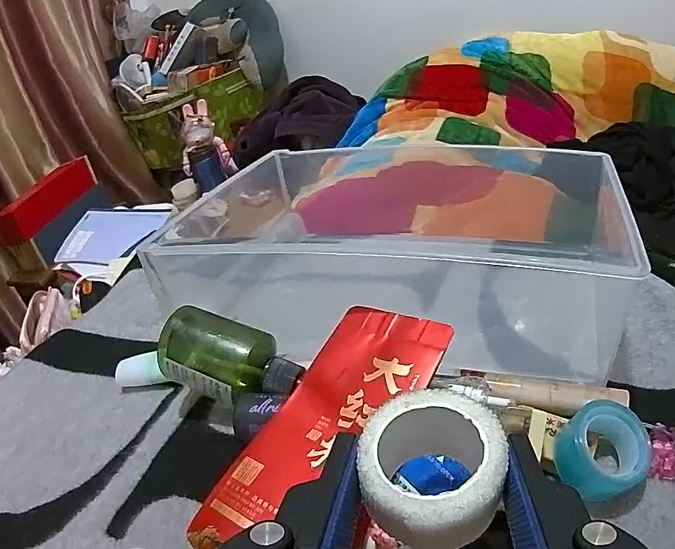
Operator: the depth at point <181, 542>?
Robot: Around 0.164 m.
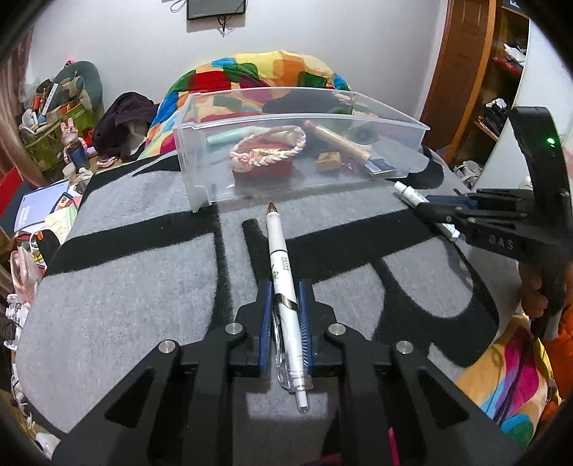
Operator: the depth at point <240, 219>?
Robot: Around 0.173 m.
